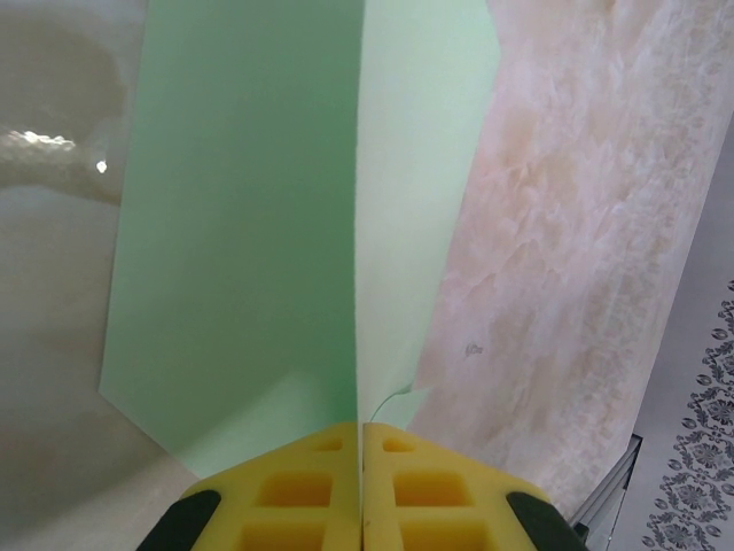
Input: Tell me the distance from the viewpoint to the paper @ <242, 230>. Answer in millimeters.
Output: 88
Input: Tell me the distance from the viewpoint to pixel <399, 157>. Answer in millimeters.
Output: 115
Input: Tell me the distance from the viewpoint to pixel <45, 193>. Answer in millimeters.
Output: 66
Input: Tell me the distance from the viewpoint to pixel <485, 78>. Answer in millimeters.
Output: 136
